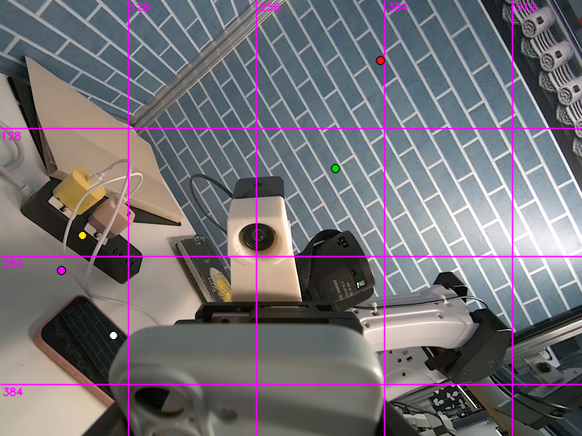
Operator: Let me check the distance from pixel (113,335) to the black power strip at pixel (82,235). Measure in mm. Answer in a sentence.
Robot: They're about 130 millimeters apart.
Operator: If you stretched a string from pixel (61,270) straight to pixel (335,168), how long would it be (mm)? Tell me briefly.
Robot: Straight line: 633 millimeters.
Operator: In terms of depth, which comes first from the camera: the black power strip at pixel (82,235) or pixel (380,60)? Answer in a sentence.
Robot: That would be the black power strip at pixel (82,235).
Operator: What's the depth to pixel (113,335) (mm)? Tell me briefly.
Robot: Roughly 295 millimeters from the viewpoint.
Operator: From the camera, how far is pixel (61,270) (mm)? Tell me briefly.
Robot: Somewhere near 287 millimeters.
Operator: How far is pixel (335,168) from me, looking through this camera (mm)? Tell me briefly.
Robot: 746 millimeters or so.
